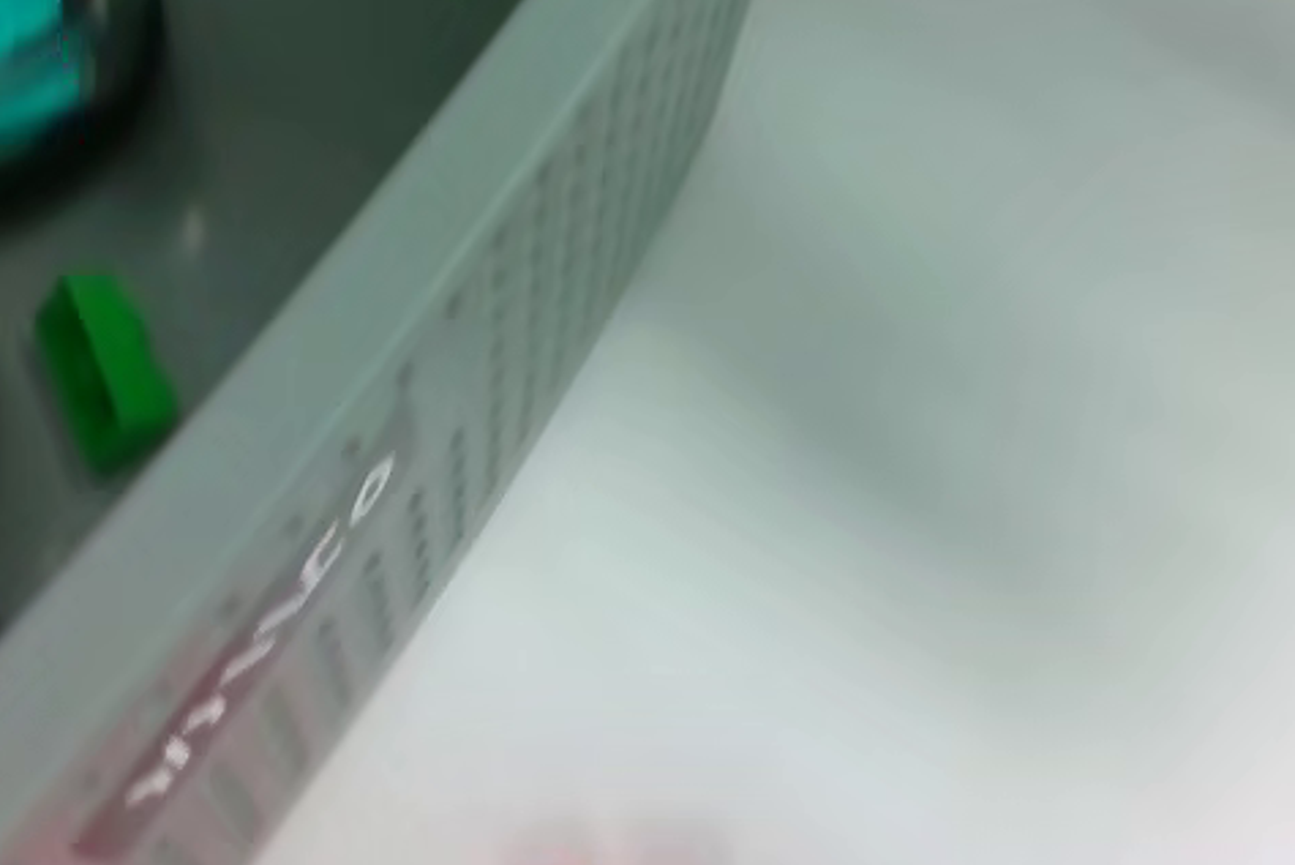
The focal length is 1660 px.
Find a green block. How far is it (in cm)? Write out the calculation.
Location: (115, 397)
Opposite edges: (55, 390), (150, 348)
Size in the image = √((150 − 55)² + (390 − 348)²) = 104 px
Real size ≈ 1.9 cm
Depth = focal length × real size ÷ size in the image = 1660 × 1.9 ÷ 104 = 30.3 cm
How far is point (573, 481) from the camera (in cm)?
29.6
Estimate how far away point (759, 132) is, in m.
0.330
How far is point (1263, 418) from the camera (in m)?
0.310
